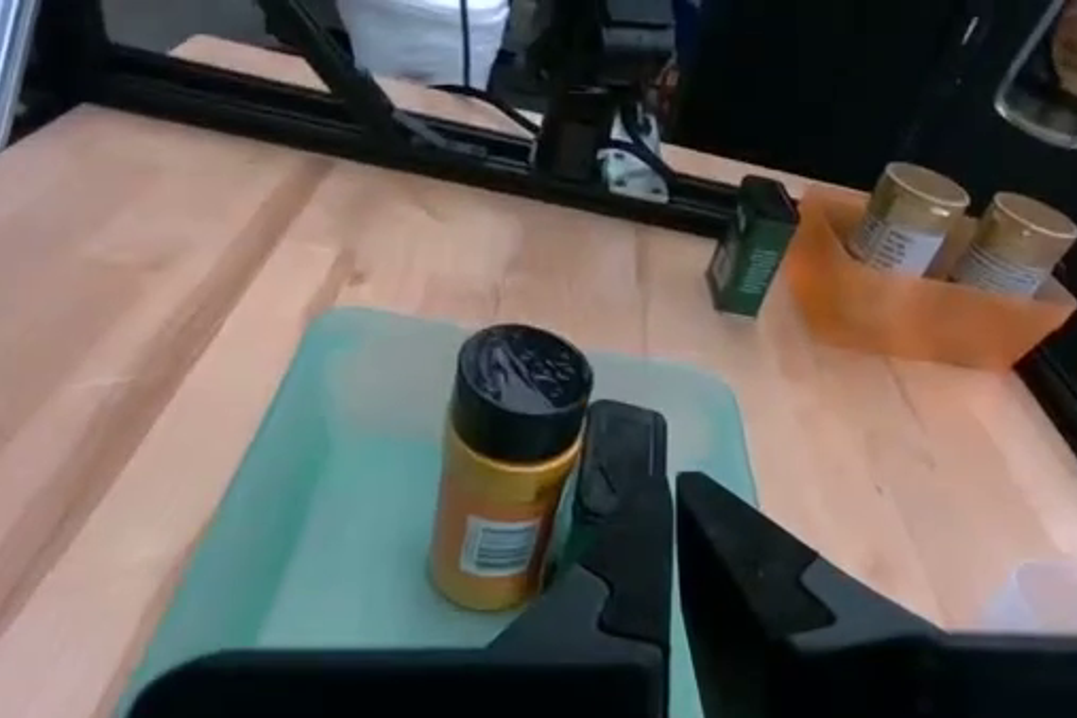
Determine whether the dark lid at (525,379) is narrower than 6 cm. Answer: yes
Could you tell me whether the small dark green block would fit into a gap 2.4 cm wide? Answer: no
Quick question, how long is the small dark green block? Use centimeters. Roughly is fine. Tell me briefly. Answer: At its longest, the small dark green block measures roughly 9 cm.
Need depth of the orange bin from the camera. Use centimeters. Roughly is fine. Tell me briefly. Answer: Seen from the camera, the orange bin lies at a depth of 47 cm.
